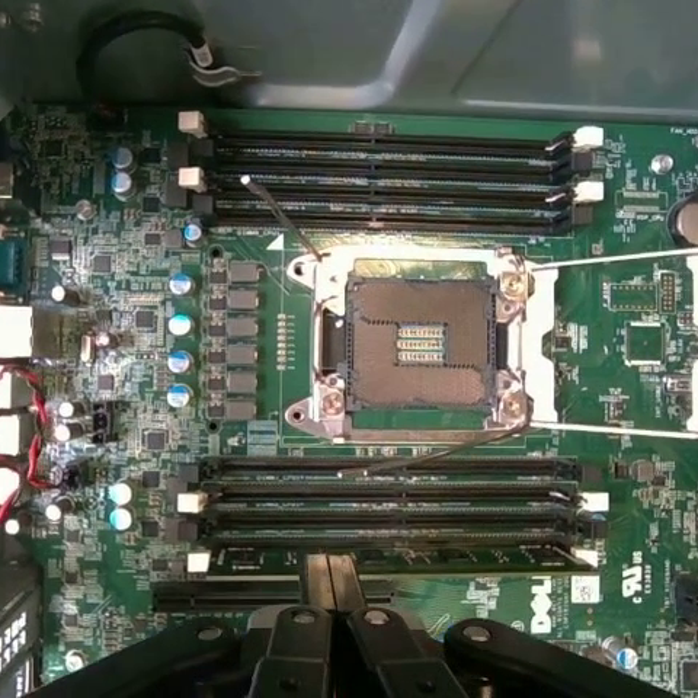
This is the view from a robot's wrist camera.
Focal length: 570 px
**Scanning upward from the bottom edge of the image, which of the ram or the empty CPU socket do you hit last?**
the empty CPU socket

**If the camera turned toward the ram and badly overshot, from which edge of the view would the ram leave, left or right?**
left

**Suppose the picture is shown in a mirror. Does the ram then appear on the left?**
yes

